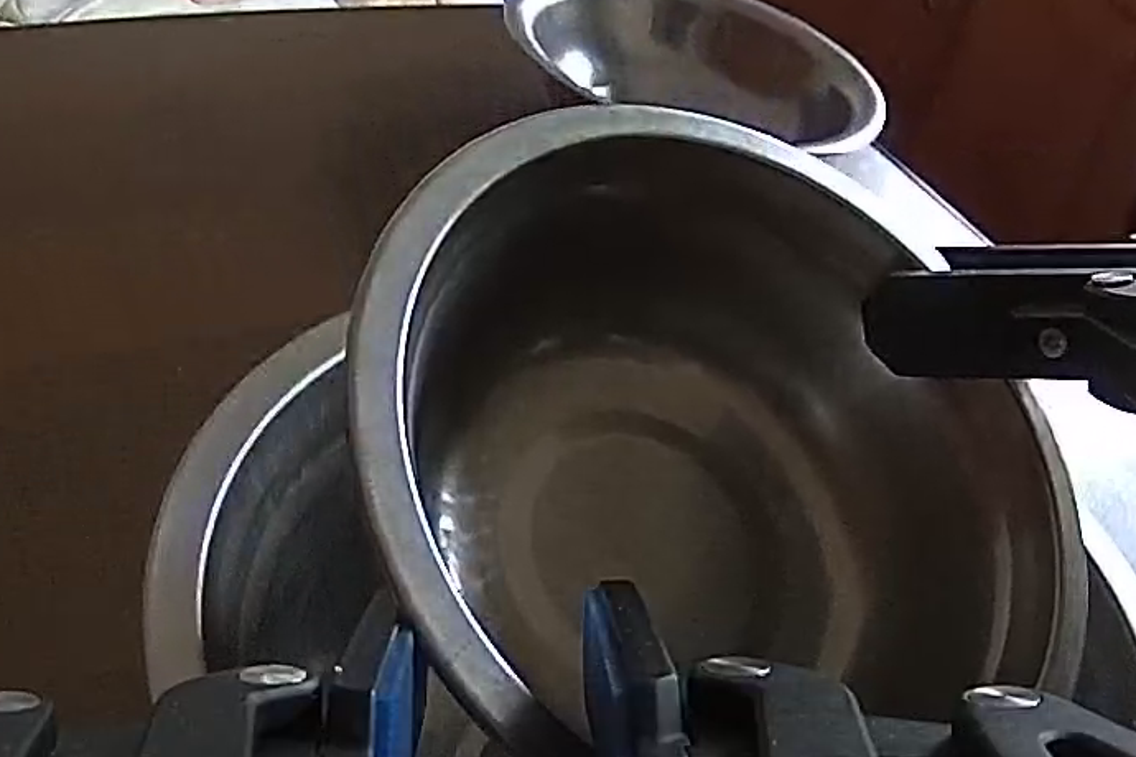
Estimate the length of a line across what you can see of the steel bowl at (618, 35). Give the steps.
True size: about 13.6 cm
Edges: (507, 10), (883, 94)
Size in pixels = sqrt((883 - 507)^2 + (94 - 10)^2) = 385 px
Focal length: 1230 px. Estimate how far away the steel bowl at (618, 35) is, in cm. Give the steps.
Depth = focal length * true size / size in pixels = 1230 * 13.6 / 385 = 43.4 cm
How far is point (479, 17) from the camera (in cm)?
48.6
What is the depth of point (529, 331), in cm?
20.0
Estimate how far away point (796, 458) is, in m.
0.211
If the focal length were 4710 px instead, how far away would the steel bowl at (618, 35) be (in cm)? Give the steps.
Depth = focal length * true size / size in pixels = 4710 * 13.6 / 385 = 166.4 cm
